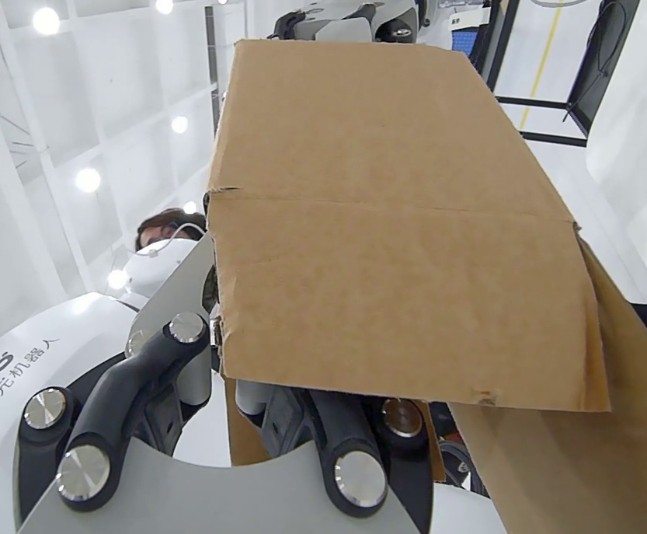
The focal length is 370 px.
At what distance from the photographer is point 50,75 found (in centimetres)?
288.0

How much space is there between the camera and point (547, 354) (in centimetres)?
7.7

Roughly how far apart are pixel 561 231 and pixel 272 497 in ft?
0.24

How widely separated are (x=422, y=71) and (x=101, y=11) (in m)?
4.65

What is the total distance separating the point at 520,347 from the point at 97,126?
4482 mm

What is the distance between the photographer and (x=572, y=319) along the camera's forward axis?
78 millimetres

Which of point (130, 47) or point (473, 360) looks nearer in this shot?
point (473, 360)

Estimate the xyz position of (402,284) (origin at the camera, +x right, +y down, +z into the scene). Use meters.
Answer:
(0.013, 0.004, 0.074)

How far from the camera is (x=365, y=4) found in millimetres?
203

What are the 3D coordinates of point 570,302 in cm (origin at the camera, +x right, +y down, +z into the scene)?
(4.5, 0.7, 7.9)

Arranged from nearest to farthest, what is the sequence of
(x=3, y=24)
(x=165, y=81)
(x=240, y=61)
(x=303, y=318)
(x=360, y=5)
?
(x=303, y=318) → (x=240, y=61) → (x=360, y=5) → (x=3, y=24) → (x=165, y=81)

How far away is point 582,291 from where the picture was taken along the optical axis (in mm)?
79

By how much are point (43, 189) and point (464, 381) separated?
13.516 ft

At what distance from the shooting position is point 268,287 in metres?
0.07

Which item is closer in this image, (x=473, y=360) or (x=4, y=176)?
(x=473, y=360)

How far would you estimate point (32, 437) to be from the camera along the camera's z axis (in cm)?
6.3

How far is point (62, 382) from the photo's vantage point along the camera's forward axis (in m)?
0.27

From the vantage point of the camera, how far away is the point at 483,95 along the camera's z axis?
0.11m

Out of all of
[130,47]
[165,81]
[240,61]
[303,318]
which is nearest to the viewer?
[303,318]

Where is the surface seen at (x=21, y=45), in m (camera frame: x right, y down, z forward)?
(-2.667, -1.949, 2.573)

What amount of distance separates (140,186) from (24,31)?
6.890ft

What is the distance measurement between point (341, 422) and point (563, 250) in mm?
54

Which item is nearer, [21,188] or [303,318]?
[303,318]
